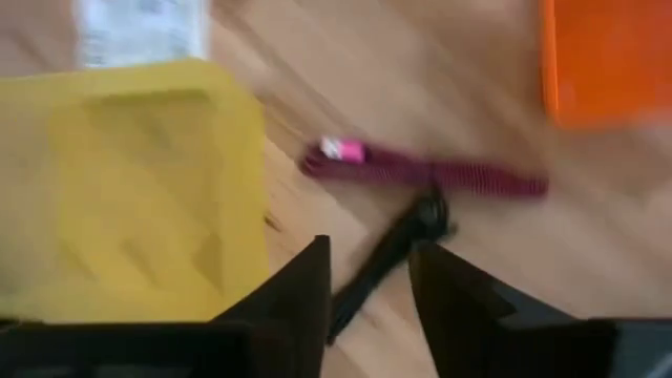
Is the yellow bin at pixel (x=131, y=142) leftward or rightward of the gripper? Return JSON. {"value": "left"}
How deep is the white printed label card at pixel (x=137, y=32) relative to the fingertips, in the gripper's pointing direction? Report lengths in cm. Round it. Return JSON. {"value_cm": 21}
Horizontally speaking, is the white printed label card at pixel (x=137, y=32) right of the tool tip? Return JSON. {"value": false}
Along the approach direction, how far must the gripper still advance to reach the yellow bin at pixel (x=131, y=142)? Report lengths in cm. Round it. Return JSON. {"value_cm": 21}
